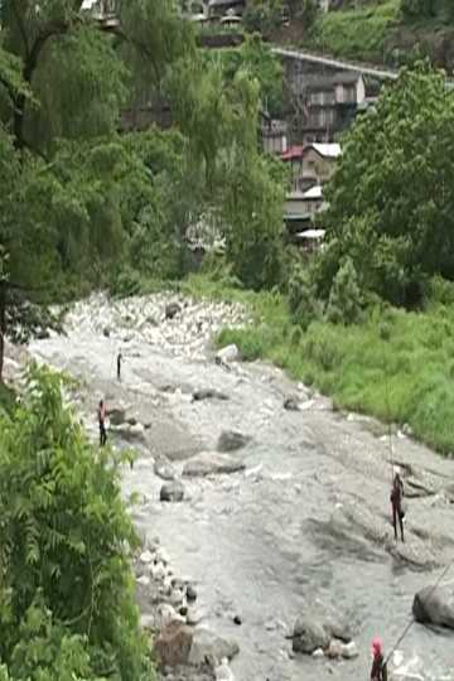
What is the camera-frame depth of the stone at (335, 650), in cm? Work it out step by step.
Edge pixels: (334, 638), (334, 659)
True span across the view ≈ 26.2 cm
Span in the image = 659 - 638 = 21 px
Focal length ≈ 1070 px
Depth = focal length * true span / span in the image = 1070 * 26.2 / 21 = 1335.0 cm
